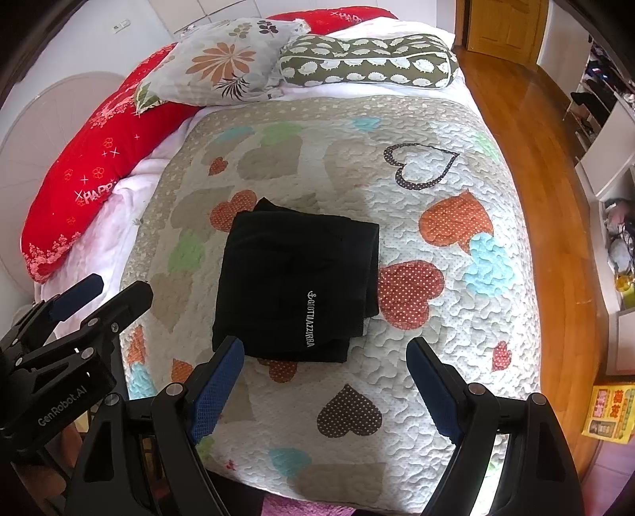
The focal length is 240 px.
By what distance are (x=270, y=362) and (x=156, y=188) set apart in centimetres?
48.5

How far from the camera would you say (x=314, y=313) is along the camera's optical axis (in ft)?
0.89

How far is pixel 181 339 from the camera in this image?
338 mm

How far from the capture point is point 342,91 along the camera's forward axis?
1.449 ft

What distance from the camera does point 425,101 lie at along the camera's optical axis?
0.39 metres

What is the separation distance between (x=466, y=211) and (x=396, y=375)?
24.3 centimetres

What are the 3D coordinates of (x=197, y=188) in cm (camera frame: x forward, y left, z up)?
(43.0, 25.9, 17.2)

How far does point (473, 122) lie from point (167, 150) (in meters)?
0.77

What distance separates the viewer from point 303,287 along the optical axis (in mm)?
280

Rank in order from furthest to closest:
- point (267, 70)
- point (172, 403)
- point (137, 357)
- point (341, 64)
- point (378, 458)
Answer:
1. point (267, 70)
2. point (341, 64)
3. point (137, 357)
4. point (378, 458)
5. point (172, 403)

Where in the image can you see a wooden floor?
(556, 198)

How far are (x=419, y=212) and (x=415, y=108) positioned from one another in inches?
10.46

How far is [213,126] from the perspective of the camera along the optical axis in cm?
50.0

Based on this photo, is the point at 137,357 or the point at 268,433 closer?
the point at 268,433

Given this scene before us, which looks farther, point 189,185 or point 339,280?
point 189,185

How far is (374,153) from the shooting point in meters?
0.36

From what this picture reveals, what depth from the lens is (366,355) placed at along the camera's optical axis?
0.28 meters

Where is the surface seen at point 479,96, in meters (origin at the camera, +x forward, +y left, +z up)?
(1.080, -1.064, 1.211)
